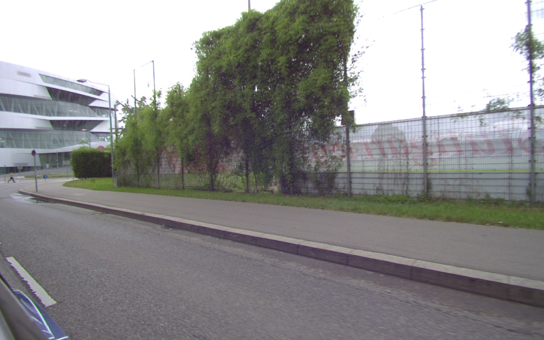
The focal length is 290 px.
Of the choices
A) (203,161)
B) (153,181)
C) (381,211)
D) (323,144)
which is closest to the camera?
(381,211)

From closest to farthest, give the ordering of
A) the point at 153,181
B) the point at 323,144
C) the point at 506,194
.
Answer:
the point at 506,194 < the point at 323,144 < the point at 153,181

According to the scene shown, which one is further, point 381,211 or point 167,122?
point 167,122

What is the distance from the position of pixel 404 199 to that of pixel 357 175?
69.6 inches

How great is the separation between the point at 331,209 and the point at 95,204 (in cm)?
1059

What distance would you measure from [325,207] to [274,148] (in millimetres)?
4338

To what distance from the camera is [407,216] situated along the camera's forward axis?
7.05 meters

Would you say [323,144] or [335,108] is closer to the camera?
[335,108]

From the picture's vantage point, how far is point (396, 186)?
385 inches

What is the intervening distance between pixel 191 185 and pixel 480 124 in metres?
13.5

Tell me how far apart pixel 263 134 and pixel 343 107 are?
3.69 meters

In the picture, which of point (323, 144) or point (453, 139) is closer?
point (453, 139)

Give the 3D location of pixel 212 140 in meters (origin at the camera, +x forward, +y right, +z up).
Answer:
(14.63, -3.06, 1.45)

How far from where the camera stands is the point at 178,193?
603 inches

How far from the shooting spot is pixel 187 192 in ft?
53.3

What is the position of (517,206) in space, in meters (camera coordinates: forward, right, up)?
(7.82, 6.56, -0.94)

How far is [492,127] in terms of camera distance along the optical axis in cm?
824

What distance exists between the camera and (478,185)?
8465 mm

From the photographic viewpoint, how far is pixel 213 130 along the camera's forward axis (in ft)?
42.8

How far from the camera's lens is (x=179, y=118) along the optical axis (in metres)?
16.2

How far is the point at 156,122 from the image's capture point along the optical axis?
17.3m

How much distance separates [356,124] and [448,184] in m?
3.37

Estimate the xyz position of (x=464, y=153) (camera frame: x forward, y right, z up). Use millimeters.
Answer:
(8608, 5682, 483)
